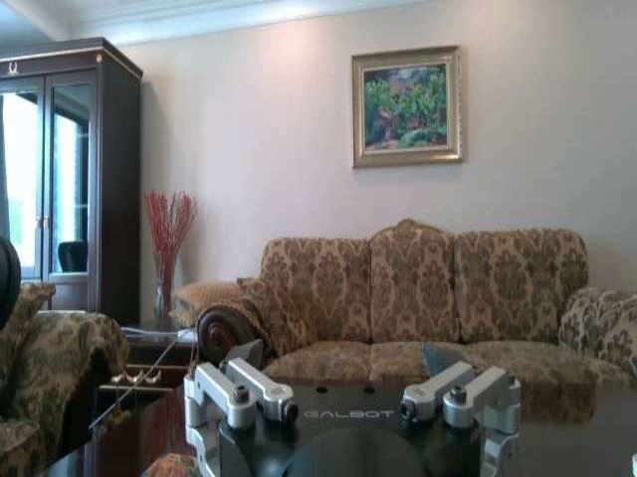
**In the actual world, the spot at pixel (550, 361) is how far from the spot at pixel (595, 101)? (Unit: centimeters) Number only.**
163

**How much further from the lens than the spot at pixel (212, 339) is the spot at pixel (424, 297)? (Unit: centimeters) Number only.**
41

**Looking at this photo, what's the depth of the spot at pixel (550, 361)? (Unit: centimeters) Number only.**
141

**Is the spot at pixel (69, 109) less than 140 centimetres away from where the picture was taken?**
no

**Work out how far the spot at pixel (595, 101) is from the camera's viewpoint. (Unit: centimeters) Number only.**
220

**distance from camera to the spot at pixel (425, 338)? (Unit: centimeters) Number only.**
193

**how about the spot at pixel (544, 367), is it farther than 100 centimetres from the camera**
yes

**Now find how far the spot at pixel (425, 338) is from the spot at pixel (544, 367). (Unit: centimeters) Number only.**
66

